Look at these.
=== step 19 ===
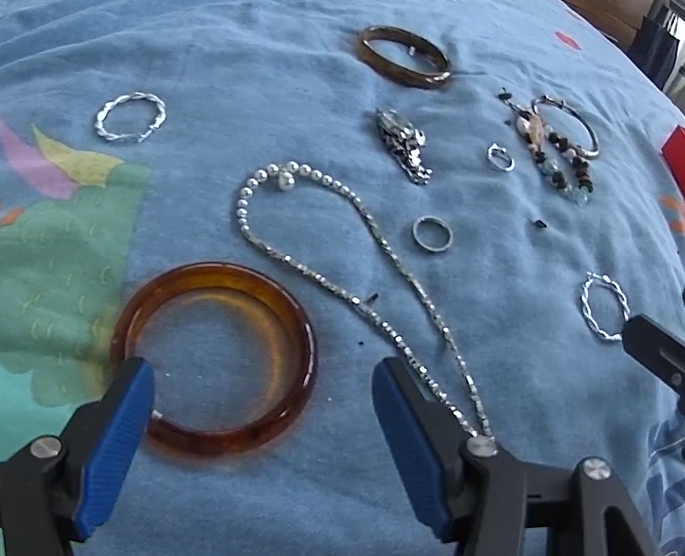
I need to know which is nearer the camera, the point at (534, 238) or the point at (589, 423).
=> point at (589, 423)
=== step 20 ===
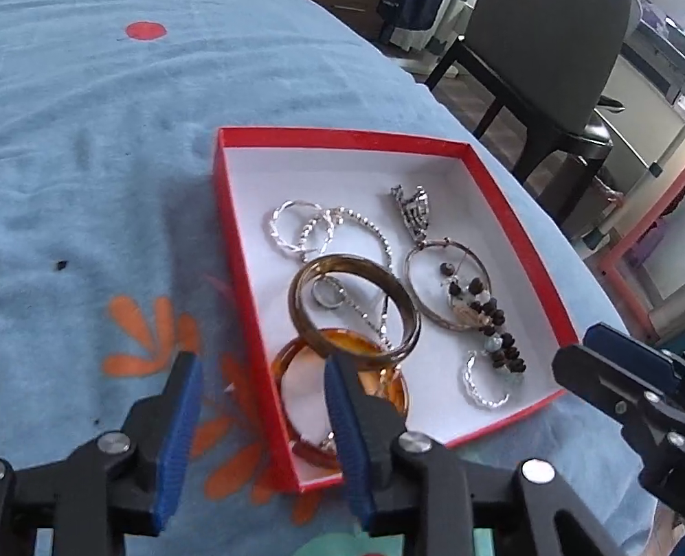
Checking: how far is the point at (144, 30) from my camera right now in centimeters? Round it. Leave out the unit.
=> 35
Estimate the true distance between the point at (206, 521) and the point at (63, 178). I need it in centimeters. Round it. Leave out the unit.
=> 21
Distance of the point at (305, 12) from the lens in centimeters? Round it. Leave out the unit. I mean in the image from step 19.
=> 29
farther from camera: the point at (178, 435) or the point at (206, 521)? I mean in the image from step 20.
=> point at (206, 521)
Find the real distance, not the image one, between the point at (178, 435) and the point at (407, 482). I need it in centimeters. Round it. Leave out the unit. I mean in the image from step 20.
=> 5
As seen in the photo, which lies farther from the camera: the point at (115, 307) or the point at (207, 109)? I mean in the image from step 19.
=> point at (207, 109)
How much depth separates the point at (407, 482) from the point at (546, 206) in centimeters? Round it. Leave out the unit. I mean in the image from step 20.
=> 126
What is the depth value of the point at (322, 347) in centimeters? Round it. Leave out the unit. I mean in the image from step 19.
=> 16
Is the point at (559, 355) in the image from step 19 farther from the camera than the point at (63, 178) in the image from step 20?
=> No
